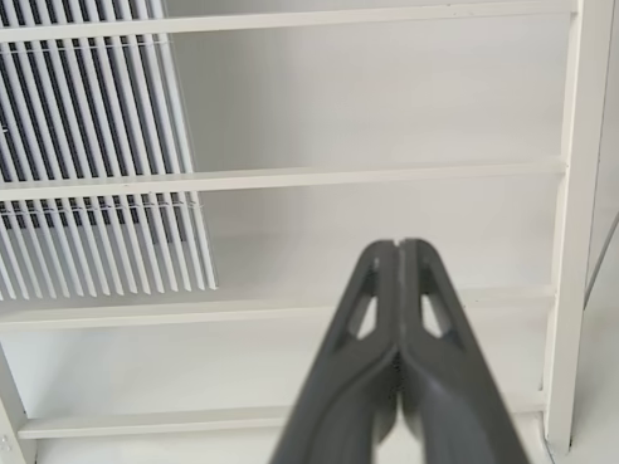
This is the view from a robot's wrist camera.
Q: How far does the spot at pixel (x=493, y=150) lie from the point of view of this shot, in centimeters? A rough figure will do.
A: 83cm
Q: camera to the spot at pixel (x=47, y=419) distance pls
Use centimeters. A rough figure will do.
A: 101cm
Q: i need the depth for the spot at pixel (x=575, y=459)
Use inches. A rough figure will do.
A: 37in
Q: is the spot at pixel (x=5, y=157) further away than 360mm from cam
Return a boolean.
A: true
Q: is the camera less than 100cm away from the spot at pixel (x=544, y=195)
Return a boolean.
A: true
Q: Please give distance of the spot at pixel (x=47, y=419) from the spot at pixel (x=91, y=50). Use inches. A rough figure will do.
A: 23in
